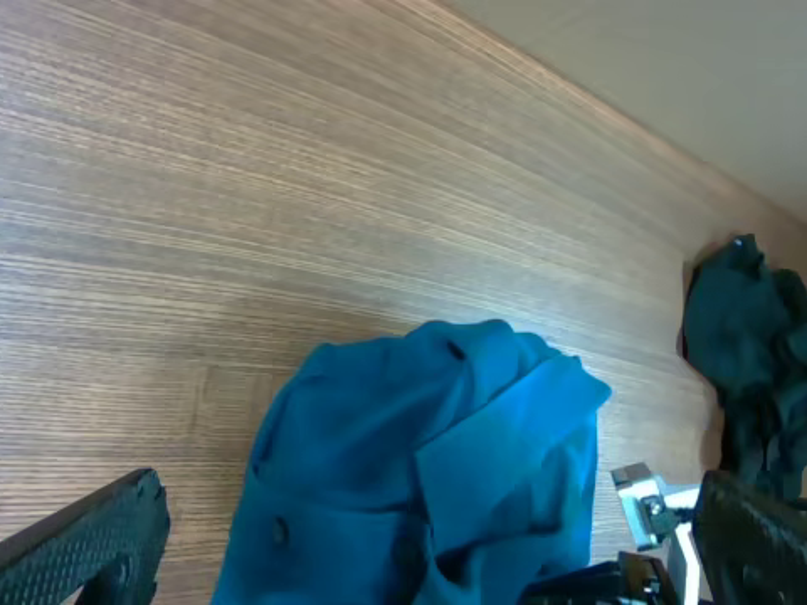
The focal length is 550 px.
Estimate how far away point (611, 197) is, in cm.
50.1
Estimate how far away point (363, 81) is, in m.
0.362
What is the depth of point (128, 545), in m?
0.083
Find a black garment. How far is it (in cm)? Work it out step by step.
Location: (760, 347)
Edges: (727, 246), (801, 474)
Apparent size = √((801 − 727)² + (474 − 246)²) = 240 px
True size ≈ 25.3 cm
Distance = focal length × true size / apparent size = 550 × 25.3 / 240 = 58.0 cm
